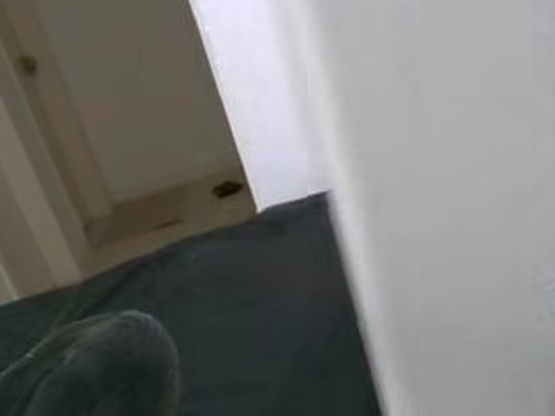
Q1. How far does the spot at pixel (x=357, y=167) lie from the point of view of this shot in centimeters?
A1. That's 10.1 cm.

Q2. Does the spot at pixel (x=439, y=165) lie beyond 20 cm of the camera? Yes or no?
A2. no

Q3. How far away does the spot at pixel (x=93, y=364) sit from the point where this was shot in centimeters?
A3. I'd say 7.9 cm.

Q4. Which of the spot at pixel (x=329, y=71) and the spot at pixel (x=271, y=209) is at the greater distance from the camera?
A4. It would be the spot at pixel (x=271, y=209).

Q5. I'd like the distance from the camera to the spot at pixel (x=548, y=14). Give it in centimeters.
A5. I'd estimate 9.6 cm.

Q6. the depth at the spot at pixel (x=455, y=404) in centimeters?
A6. Its depth is about 10.9 cm.

